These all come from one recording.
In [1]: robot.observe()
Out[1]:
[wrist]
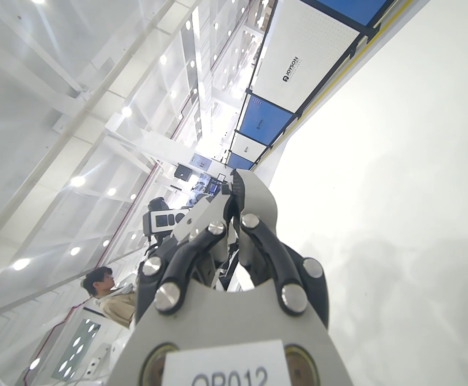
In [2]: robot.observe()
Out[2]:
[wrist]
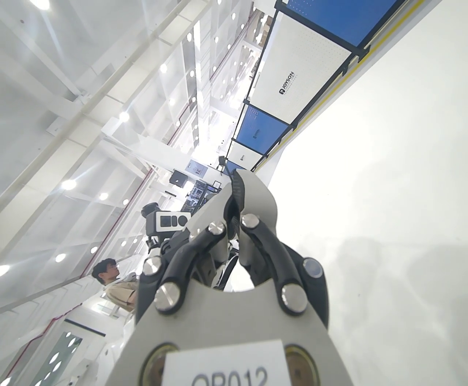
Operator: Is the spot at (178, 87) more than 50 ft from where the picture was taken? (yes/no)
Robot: no
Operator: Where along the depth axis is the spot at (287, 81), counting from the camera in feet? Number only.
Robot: 7.7
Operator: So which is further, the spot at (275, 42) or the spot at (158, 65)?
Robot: spot at (158, 65)
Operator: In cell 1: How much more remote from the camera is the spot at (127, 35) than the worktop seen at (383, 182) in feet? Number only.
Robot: 16.0
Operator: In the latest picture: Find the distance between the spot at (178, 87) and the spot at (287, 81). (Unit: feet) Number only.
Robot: 20.8
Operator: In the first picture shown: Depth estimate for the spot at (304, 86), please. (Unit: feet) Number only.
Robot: 7.9
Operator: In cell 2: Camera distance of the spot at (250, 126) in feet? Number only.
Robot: 11.1
